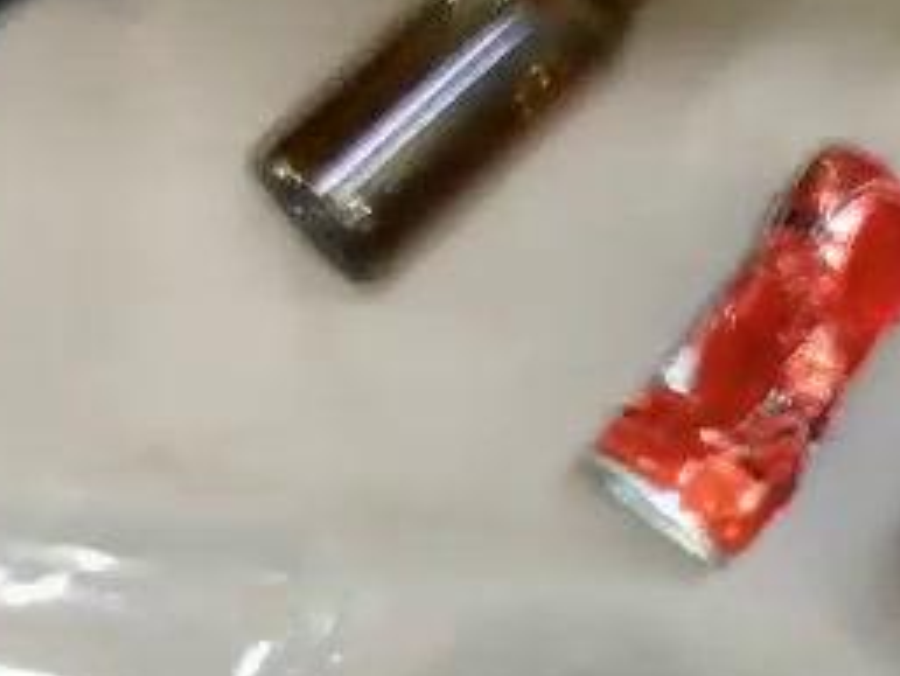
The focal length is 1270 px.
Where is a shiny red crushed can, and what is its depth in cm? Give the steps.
Position in the image: (712, 450)
Endpoints: (716, 306), (839, 399)
Apparent span = sqrt((839 - 716)**2 + (399 - 306)**2) = 154 px
True span ~ 4.3 cm
Distance from the camera = focal length * true span / apparent span = 1270 * 4.3 / 154 = 35.5 cm
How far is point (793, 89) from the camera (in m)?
0.40
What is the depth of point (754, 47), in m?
0.40
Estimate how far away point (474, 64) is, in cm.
35.1
